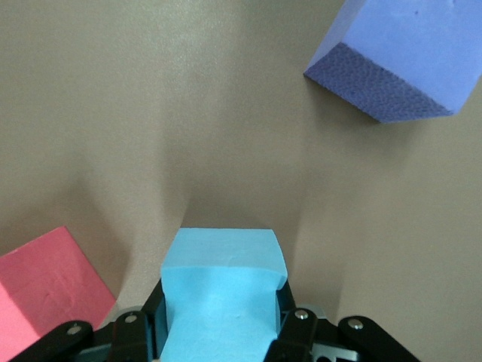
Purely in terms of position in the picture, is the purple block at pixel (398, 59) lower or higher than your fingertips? Higher.
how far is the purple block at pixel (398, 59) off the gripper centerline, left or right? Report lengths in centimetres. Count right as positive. 7.6
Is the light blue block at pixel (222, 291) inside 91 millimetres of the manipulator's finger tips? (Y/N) Y.
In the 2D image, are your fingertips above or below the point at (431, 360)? Above.
